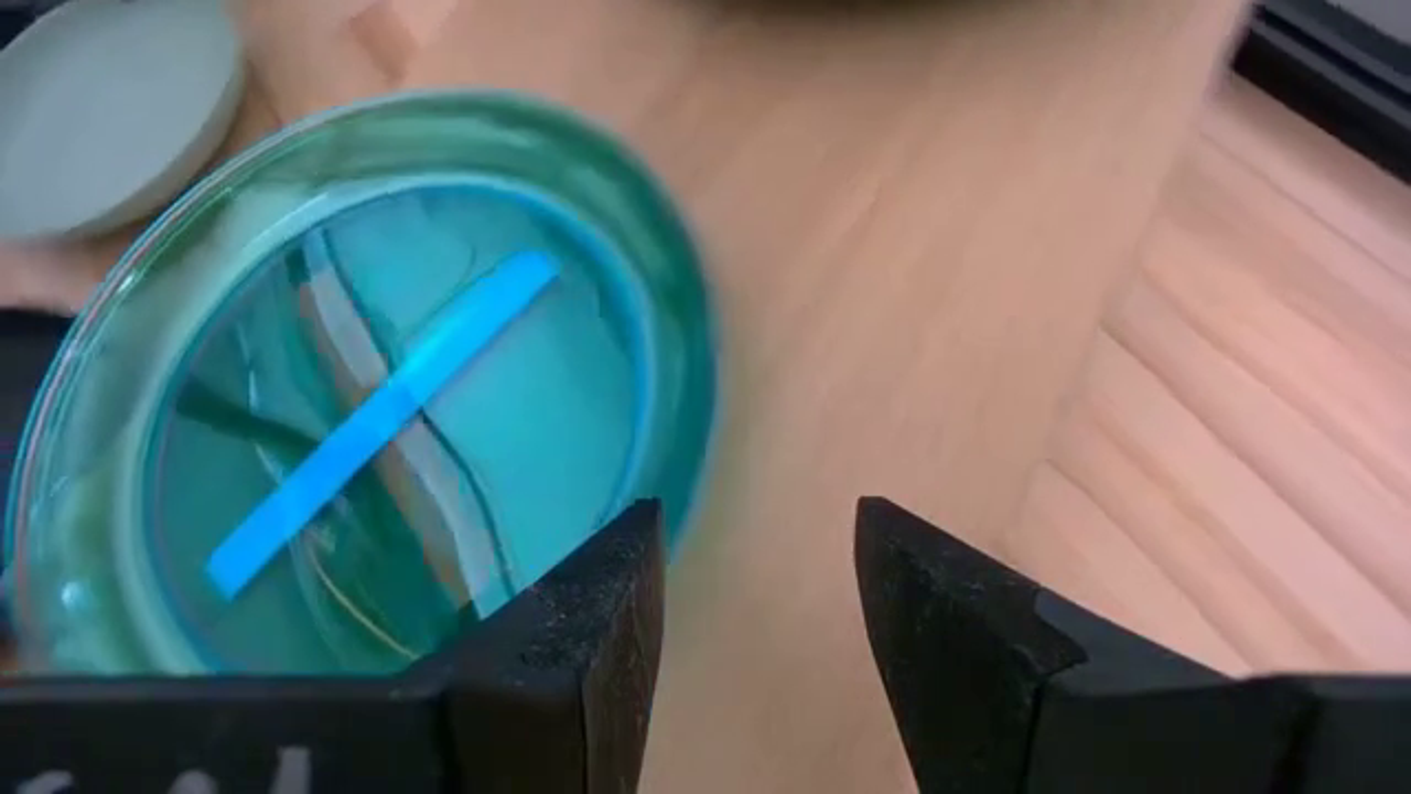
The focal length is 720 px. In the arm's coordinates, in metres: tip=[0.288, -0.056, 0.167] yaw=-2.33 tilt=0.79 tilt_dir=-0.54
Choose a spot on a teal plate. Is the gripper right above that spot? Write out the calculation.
Teal plate: at (530, 420)
Where the gripper would land: (793, 568)
Error right in the image ≈ -0.056 m
Error up in the image ≈ 0.034 m
Image right, in the arm's axes = (cos(yaw), sin(yaw)) = (cos(-2.33), sin(-2.33)) = (-0.688, -0.725)
Image up, in the arm's axes = (-sin(yaw), cos(yaw)) = (0.725, -0.688)
Move = error right · image right + error up · image up = -0.056 · (-0.688, -0.725) + 0.034 · (0.725, -0.688) = (0.063, 0.017) m
Goal = tip + move = (0.288, -0.056) + (0.063, 0.017) = (0.351, -0.039) m
Length of the move = √(0.063² + 0.017²) = 0.065 m
Lined up (within 0.02 m)? 0.065 ≥ 0.02, so no
